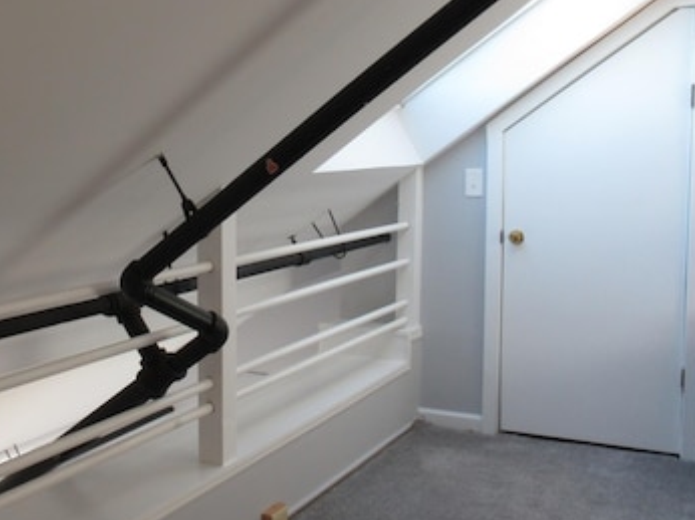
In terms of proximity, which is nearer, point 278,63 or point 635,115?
point 278,63

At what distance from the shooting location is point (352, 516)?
3.15 metres

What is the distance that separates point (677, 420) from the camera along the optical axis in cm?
391

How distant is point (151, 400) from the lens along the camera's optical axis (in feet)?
8.09

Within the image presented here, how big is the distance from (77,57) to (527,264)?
2.87 m

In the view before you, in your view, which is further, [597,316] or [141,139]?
[597,316]

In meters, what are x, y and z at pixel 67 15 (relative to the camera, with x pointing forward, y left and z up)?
(1.32, 0.39, 0.34)

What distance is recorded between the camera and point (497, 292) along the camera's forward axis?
4109mm

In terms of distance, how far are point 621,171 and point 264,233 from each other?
1.40 meters

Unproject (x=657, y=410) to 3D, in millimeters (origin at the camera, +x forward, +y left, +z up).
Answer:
(3937, -1179, -576)

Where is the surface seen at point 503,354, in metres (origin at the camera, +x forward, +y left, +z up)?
(4.14, -0.63, -0.39)

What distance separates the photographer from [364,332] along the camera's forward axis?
162 inches

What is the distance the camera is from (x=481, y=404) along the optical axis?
4199mm

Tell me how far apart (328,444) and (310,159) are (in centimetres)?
104

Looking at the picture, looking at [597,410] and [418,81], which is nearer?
[418,81]

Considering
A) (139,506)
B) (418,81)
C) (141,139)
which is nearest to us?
(141,139)

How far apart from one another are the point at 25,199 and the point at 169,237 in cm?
38

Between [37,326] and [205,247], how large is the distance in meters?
0.55

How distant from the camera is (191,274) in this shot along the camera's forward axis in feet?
8.35

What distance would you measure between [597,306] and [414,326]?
2.37ft

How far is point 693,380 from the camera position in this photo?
3856 millimetres

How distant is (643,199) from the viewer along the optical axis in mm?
3856

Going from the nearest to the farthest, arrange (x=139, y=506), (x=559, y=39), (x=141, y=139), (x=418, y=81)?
(x=141, y=139) → (x=139, y=506) → (x=418, y=81) → (x=559, y=39)
